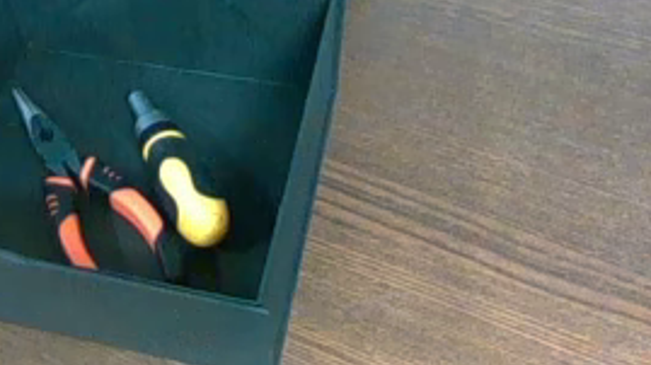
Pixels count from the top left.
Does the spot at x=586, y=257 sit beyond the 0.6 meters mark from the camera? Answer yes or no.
no
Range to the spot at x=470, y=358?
~0.380 meters
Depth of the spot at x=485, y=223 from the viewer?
~0.421 meters
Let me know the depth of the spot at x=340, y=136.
~0.447 meters
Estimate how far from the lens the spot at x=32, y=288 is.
~0.323 meters
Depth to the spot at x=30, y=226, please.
~0.400 meters
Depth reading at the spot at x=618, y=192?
~0.437 meters
